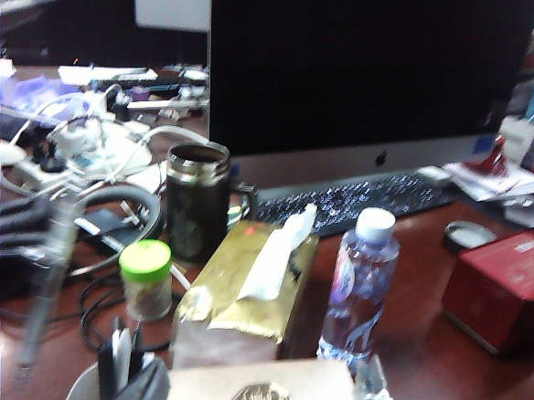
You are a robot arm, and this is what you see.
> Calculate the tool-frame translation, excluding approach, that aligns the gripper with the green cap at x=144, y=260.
16.0 cm to the left, 19.6 cm down
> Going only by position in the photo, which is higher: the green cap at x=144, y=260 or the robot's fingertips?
the green cap at x=144, y=260
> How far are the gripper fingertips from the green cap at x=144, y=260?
38.0 cm
